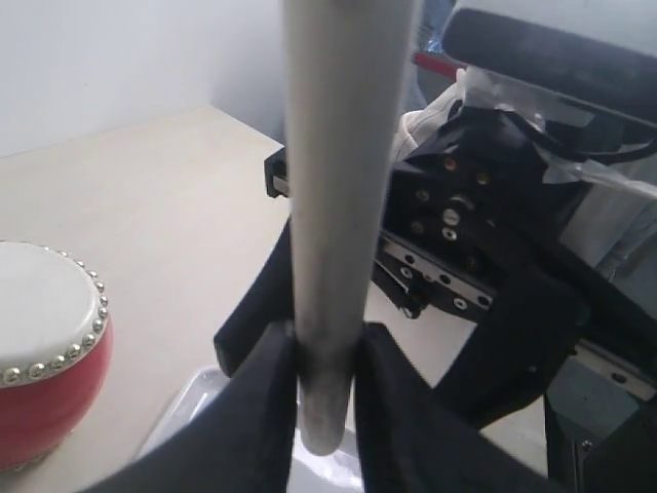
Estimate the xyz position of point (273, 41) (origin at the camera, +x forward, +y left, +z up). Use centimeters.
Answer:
(107.3, 11.2, 38.4)

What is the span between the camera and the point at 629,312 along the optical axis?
0.518ft

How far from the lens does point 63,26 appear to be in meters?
0.576

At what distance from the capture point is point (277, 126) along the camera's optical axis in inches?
52.89

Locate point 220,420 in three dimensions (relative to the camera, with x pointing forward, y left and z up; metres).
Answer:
(0.075, 0.016, -0.029)

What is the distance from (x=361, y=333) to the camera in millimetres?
107

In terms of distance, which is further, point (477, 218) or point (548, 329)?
point (477, 218)

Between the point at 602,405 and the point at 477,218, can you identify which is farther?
the point at 602,405

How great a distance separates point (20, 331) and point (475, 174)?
0.892 ft

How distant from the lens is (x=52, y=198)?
1.873 ft

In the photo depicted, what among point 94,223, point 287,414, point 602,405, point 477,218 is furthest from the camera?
point 602,405

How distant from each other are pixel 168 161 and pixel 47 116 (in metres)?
0.164

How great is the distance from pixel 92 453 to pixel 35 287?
0.128 meters

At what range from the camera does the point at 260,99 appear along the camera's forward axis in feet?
3.820

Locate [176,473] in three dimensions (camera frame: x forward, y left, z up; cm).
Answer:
(6.1, 1.8, -3.0)

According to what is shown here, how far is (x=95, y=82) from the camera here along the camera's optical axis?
2.197 ft

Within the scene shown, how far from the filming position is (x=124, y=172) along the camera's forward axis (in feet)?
2.197

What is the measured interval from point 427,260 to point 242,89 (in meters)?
0.939

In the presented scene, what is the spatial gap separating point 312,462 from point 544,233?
32.7 centimetres

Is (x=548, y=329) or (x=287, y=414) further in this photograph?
(x=548, y=329)

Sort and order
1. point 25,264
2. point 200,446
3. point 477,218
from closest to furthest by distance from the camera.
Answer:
point 200,446
point 477,218
point 25,264

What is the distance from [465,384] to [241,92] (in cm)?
99.2

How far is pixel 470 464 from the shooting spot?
0.213ft
